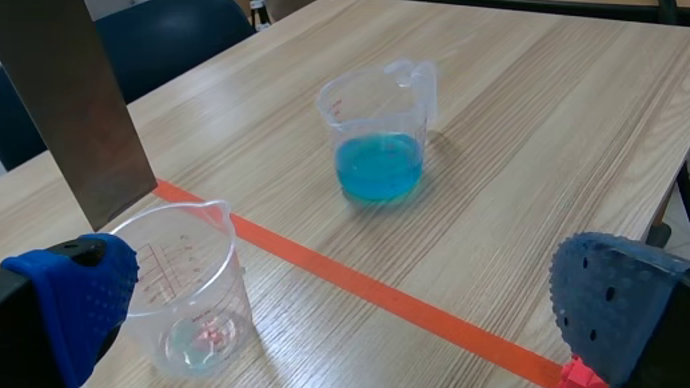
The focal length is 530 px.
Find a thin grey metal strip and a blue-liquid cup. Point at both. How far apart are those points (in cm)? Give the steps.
Thin grey metal strip: pixel (15, 11), depth ≈ 20.1 cm
Blue-liquid cup: pixel (389, 91), depth ≈ 46.2 cm
Offset in the image plane ≈ 19.1 cm
Depth offset = 46.2 - 20.1 = 26.1 cm
Straight-line distance = √(offset in the image plane² + depth offset²) = √(19.1² + 26.1²) = 32.3 cm
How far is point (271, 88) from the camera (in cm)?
66.0
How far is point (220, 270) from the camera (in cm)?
29.7
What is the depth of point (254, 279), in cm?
40.7
